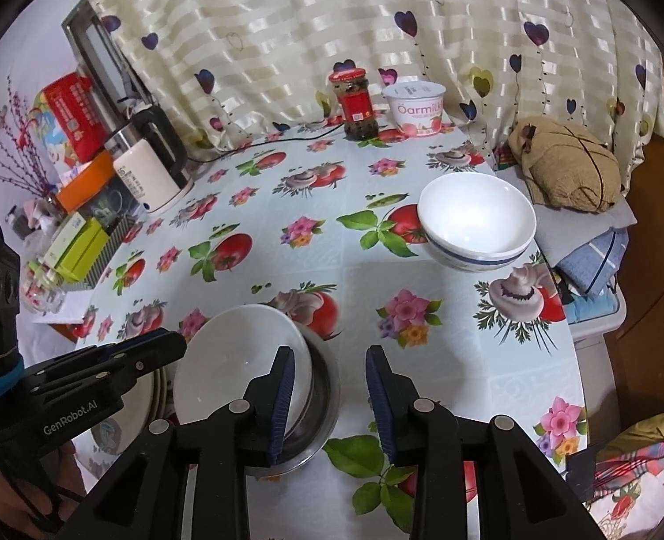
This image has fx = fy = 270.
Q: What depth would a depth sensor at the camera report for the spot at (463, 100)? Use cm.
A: 42.2 centimeters
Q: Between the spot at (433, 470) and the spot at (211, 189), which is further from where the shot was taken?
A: The spot at (211, 189)
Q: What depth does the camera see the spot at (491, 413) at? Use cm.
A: 16.1 centimeters
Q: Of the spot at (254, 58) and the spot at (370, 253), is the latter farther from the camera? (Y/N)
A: N
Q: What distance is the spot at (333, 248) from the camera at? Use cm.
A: 31.0 centimeters
